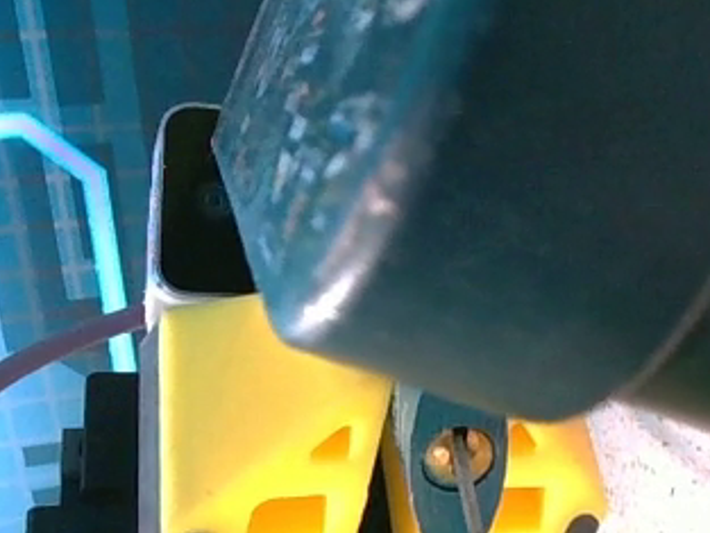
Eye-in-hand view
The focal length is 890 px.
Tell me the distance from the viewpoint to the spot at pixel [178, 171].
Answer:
That's 19.5 centimeters.
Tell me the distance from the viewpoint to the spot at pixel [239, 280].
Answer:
That's 19.7 centimeters.
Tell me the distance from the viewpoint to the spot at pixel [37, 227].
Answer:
That's 73.6 centimeters.
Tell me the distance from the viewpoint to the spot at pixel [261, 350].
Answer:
That's 11.8 centimeters.
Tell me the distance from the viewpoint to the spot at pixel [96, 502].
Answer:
That's 16.8 centimeters.
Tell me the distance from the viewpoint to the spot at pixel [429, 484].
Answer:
That's 11.8 centimeters.
